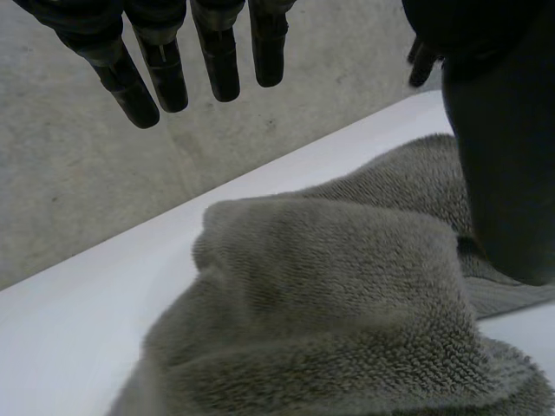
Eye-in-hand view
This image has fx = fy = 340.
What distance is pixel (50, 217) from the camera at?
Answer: 0.555 m
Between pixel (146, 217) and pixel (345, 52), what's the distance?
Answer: 0.559 m
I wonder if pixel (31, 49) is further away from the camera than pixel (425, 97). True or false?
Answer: false
